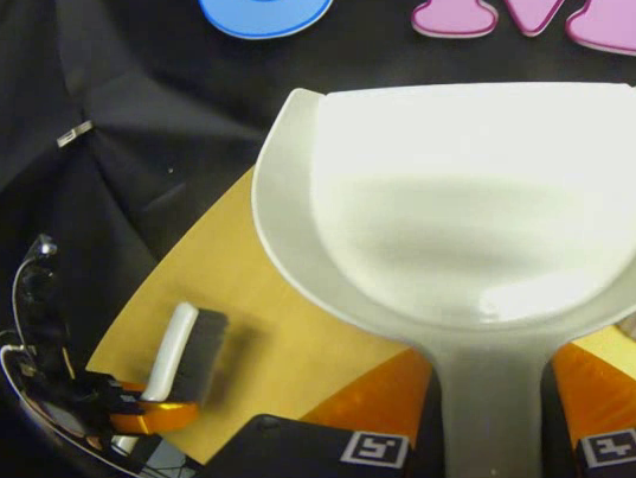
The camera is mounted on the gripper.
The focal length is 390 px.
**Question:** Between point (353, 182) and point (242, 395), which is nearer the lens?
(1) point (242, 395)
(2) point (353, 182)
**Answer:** 2

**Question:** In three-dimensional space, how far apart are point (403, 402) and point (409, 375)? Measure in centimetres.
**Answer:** 1.6 cm

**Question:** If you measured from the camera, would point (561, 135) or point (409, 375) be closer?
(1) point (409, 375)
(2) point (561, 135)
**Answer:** 1

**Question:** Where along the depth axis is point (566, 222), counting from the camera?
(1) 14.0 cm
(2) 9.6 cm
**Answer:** 1

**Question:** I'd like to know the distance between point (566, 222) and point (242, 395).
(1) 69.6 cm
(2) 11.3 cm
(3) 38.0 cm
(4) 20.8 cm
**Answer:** 3

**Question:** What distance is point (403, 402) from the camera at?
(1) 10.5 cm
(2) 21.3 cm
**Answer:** 1

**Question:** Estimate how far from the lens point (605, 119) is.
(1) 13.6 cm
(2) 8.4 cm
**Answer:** 1

